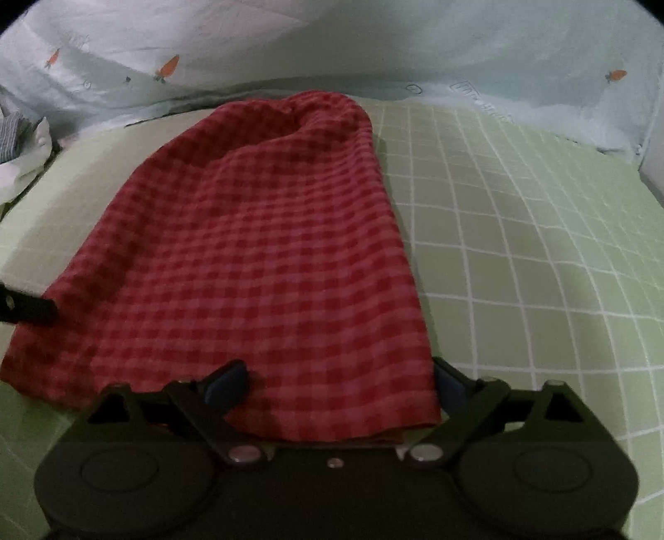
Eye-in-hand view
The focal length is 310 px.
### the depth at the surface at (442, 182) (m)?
0.272 m

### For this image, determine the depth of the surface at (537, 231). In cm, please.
23.0 cm

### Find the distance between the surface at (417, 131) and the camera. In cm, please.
35.2 cm

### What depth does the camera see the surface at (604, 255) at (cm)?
21.3 cm

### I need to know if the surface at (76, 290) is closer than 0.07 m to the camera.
No

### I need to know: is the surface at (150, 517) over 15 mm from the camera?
Yes

